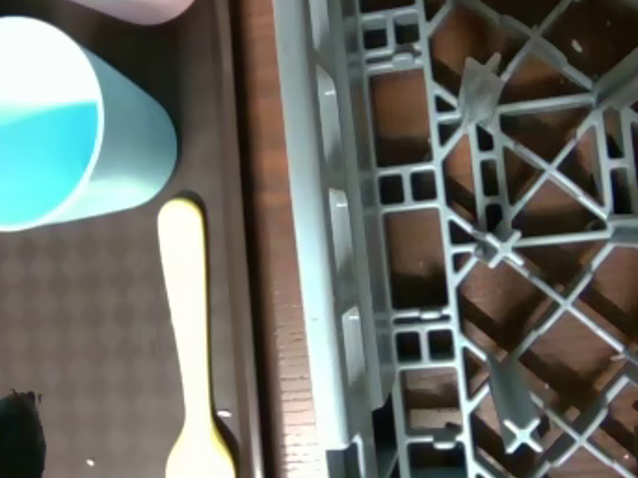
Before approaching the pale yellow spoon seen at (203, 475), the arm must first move 2.3 inches left and 6.0 inches down.
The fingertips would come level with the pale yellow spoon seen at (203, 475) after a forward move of 5.2 inches.
